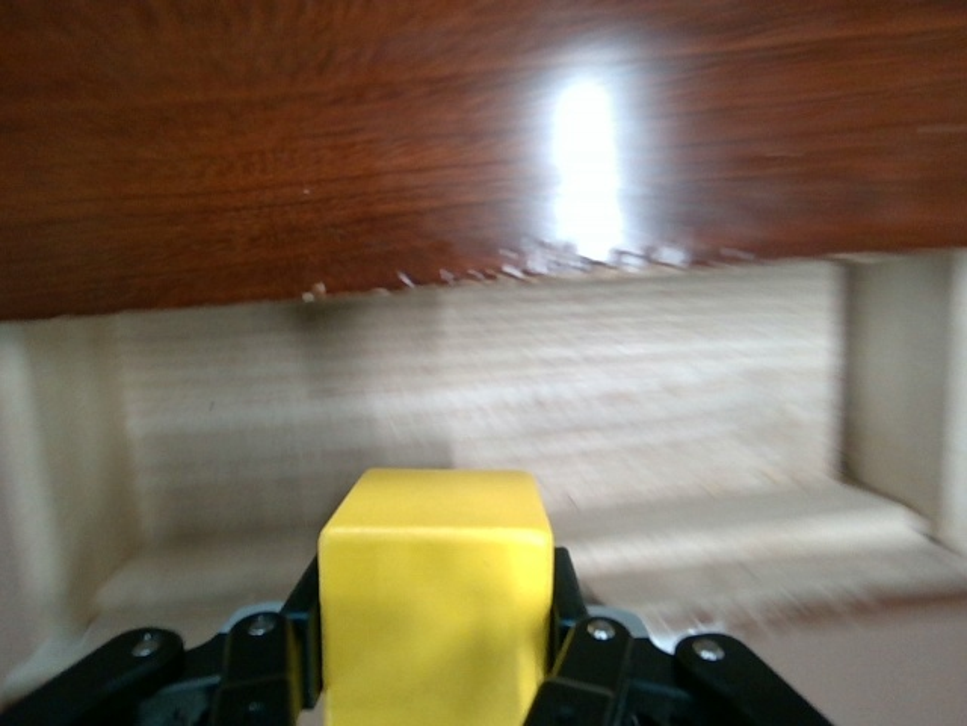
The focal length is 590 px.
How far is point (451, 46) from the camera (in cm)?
14.3
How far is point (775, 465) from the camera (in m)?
0.26
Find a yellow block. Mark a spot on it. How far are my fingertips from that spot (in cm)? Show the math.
Where the fingertips would meet: pixel (448, 578), depth ≈ 16.4 cm
Yellow block: pixel (438, 558), depth ≈ 12.5 cm
Forward = object depth − fingertip depth = 12.5 − 16.4 = -3.9 cm
Right of the fingertips ≈ 0.0 cm
Down from the fingertips ≈ -1.8 cm
Total distance = √(forward² + right² + down²) = √((-3.9)² + 0.0² + (-1.8)²) = 4.3 cm
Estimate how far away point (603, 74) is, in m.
0.15
